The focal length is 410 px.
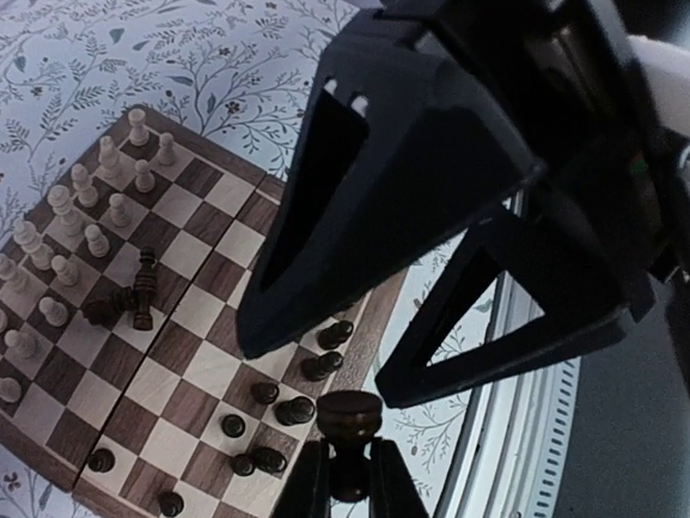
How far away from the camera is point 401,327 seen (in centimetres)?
34.4

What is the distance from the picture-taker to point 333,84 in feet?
0.29

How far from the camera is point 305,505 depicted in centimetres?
6.5

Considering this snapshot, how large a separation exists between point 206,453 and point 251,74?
369 mm

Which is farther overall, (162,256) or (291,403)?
(162,256)

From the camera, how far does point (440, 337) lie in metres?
0.13

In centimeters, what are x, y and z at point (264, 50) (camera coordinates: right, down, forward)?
(-9.4, -24.2, 42.8)

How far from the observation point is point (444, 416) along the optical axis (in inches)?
12.77

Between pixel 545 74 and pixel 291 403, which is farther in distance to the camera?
pixel 291 403

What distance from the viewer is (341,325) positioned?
26.1 cm

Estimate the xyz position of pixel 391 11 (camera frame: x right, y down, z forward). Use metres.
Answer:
(0.010, -0.053, 0.076)

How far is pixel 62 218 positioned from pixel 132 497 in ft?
0.64

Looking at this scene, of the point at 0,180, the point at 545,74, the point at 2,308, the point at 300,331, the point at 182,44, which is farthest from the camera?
the point at 182,44

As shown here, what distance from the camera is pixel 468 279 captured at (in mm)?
135

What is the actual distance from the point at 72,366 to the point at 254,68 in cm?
34.8

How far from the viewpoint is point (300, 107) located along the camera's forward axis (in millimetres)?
409

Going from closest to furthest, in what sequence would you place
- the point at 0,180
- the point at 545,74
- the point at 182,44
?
the point at 545,74
the point at 0,180
the point at 182,44

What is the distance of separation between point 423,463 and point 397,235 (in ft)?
0.97

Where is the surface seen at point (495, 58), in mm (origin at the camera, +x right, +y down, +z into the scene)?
(27, -36, 63)

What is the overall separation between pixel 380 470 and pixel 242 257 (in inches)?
9.38

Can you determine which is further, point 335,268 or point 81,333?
point 81,333

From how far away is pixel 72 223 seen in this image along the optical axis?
24.7 cm

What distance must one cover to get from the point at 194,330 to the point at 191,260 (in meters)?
0.05
